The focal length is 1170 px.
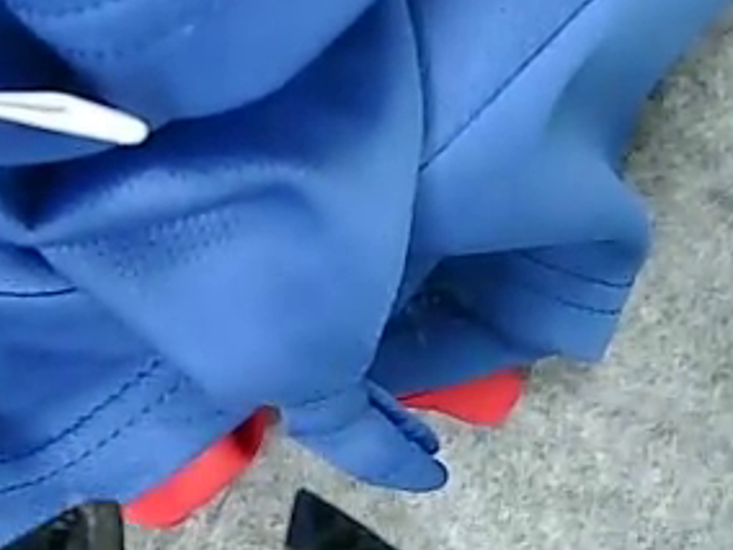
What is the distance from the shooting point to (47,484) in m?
0.185

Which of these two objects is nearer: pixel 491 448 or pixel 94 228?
pixel 94 228

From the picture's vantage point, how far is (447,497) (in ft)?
0.850

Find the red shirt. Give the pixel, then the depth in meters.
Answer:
(207,489), 0.229 meters

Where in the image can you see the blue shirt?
(76, 76)

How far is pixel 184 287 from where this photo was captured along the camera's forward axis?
155 mm

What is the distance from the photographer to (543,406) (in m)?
0.258

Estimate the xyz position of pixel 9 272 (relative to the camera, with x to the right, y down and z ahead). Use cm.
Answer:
(-4.8, -0.1, 15.3)

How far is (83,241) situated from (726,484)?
16.8cm

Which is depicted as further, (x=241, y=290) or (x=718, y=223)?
(x=718, y=223)

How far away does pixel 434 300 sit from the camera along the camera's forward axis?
23.2 cm

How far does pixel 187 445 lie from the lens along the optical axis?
0.190 m

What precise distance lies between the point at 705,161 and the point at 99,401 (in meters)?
0.135

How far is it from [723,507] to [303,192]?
0.153 metres

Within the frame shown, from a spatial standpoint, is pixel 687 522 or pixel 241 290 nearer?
pixel 241 290

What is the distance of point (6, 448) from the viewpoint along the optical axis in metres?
0.185

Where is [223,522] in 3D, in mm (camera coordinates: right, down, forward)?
(-31, 55, 257)

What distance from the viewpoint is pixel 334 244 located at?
156mm
